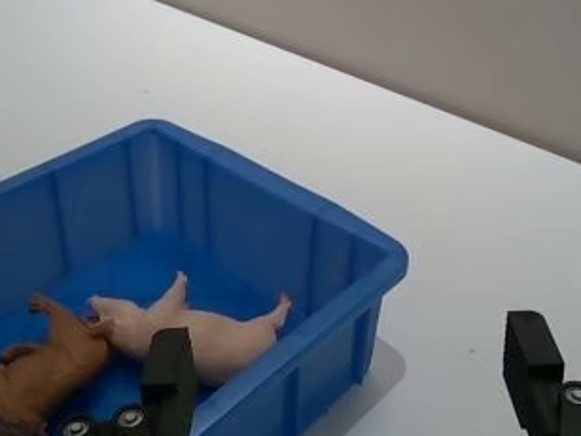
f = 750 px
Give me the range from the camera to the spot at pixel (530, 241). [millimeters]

463 mm

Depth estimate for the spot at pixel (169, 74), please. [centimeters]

62.2 cm

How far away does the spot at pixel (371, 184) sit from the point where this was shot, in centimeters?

50.8 cm

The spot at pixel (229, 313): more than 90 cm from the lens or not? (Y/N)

N

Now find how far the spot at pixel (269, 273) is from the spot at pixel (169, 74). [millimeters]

280 mm

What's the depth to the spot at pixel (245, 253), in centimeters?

40.9 cm

